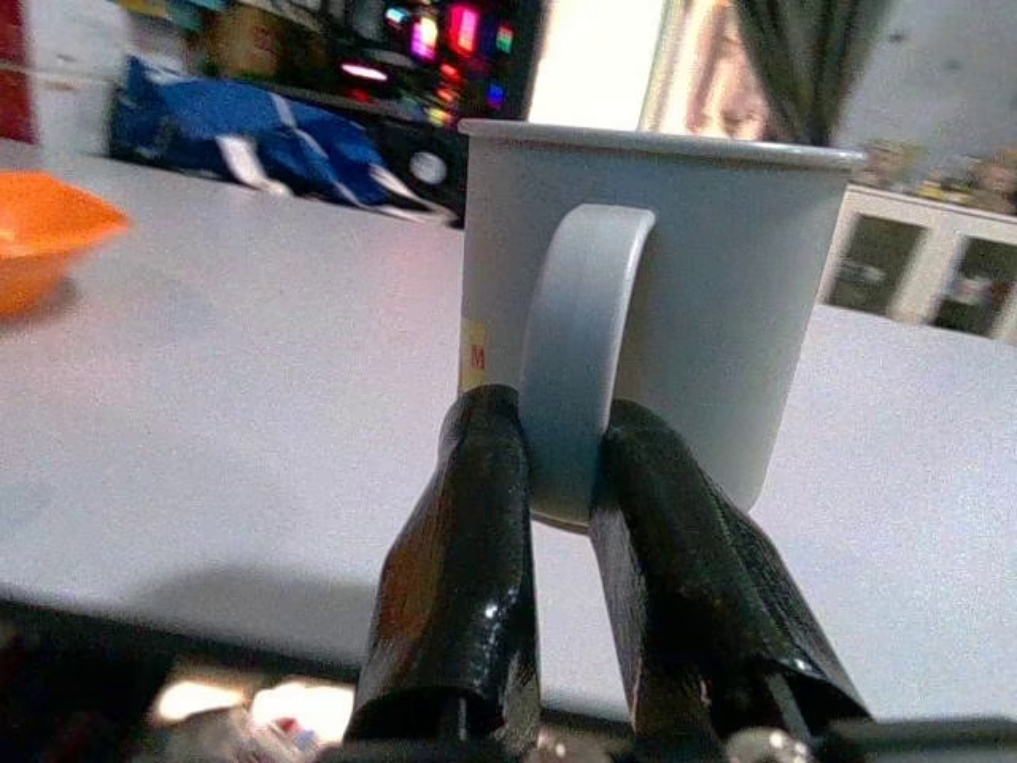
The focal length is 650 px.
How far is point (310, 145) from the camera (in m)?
0.967
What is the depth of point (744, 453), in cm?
13.0
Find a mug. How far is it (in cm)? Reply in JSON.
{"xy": [580, 326], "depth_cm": 8.6}
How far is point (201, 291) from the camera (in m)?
0.434
